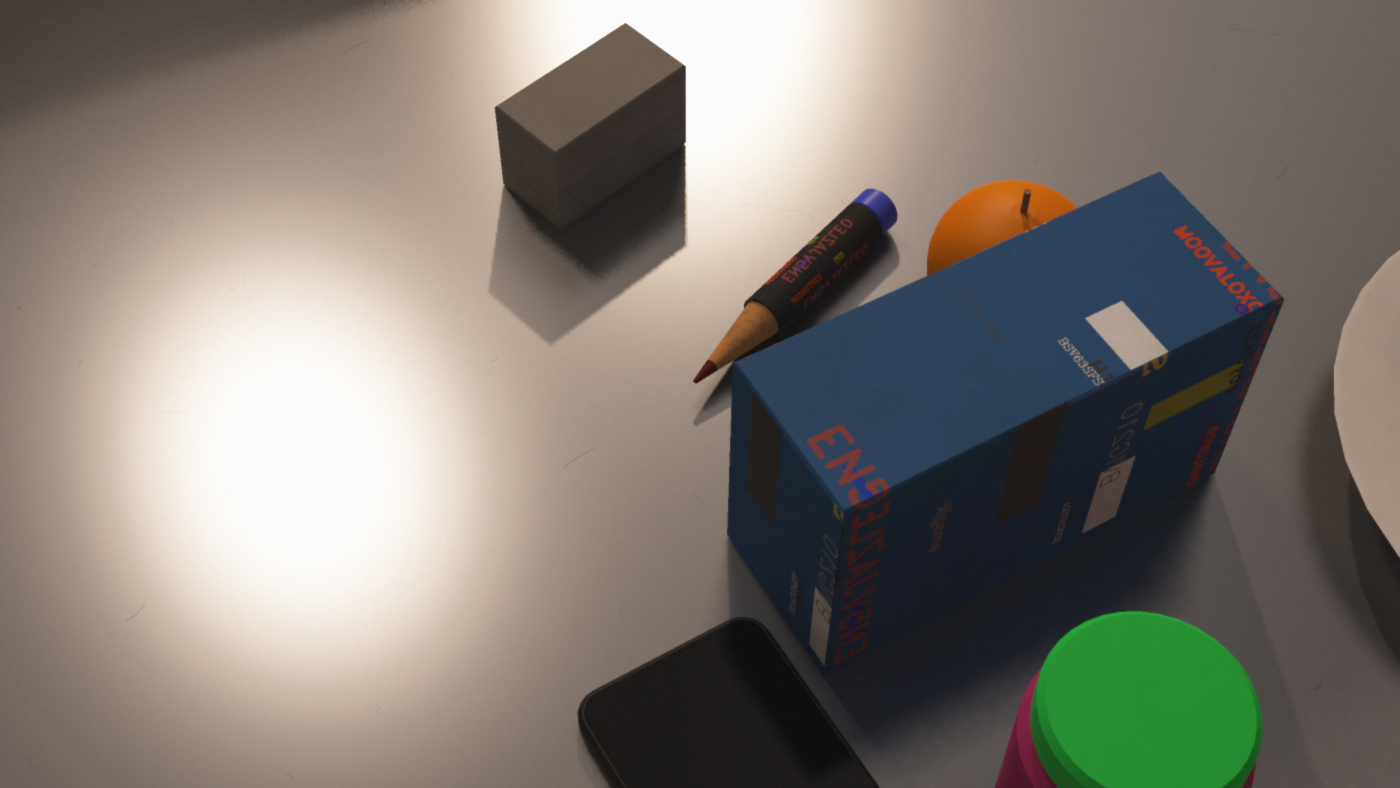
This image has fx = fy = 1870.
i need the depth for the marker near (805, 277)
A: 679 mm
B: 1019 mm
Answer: A
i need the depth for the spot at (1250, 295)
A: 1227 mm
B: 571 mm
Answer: B
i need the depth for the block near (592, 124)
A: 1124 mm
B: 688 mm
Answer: B
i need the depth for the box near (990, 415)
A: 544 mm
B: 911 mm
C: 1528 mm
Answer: A
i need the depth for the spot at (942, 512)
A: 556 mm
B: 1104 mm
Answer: A
